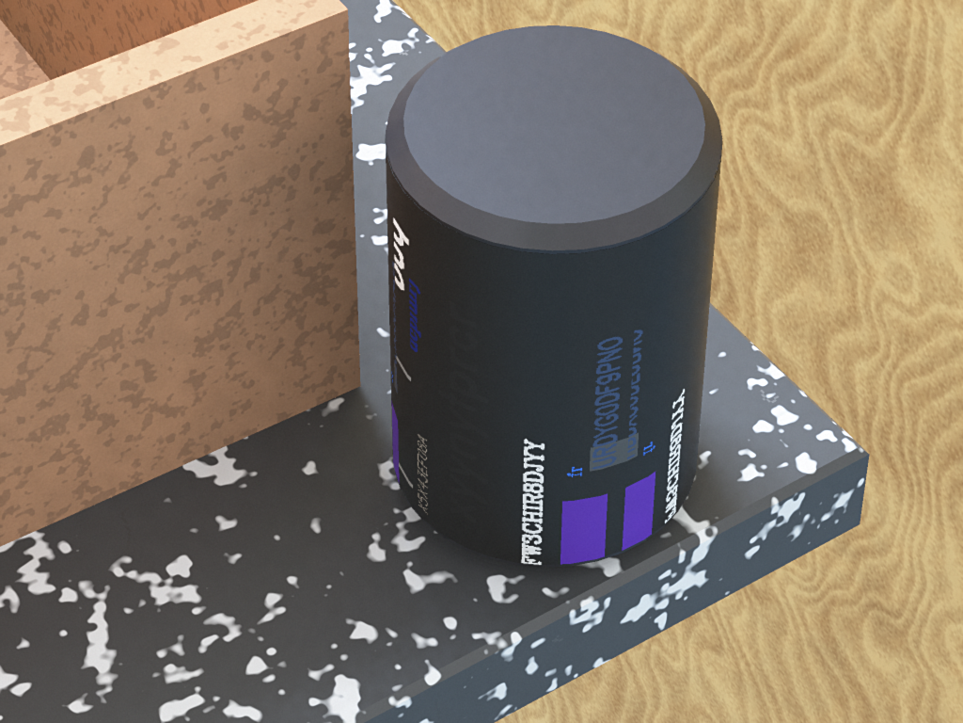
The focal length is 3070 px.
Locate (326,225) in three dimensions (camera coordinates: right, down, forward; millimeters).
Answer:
(-36, -32, 723)

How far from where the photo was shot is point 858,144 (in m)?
1.183

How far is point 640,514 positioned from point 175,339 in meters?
0.116

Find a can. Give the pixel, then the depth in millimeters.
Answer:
[549,291], 656 millimeters

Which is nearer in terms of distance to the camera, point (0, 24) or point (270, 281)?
point (270, 281)

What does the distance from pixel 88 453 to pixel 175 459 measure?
2.7cm

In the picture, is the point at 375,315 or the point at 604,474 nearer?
the point at 604,474

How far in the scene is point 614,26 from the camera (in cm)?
130.7

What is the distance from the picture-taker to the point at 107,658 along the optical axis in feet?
2.316

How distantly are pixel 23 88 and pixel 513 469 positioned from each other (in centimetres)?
22.0

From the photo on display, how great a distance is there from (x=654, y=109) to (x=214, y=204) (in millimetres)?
103

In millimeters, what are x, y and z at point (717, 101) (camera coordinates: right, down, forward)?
(97, -107, 1260)

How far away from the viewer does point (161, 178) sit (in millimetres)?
683

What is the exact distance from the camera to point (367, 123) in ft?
2.748

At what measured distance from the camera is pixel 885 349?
48.34 inches

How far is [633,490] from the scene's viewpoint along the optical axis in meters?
0.710

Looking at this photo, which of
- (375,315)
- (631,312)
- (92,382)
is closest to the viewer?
(631,312)

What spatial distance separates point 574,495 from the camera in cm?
70.3
